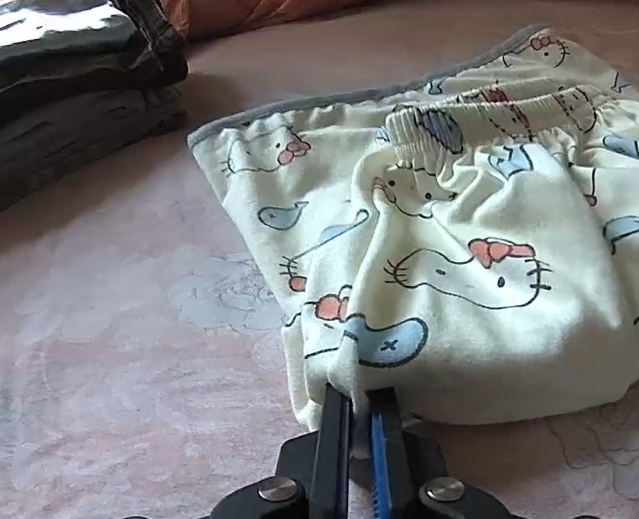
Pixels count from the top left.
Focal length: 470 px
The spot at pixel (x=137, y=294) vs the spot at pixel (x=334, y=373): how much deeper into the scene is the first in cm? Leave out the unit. 9.5
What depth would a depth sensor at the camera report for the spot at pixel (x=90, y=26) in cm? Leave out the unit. 34.6
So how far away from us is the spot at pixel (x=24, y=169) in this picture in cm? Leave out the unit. 36.1
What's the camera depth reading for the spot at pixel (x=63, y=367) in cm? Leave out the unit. 17.5
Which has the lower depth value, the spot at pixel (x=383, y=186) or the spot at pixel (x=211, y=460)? spot at pixel (x=211, y=460)
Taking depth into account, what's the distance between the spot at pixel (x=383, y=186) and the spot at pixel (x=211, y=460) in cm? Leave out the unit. 11.1
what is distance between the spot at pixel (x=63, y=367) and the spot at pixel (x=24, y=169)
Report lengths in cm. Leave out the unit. 27.7
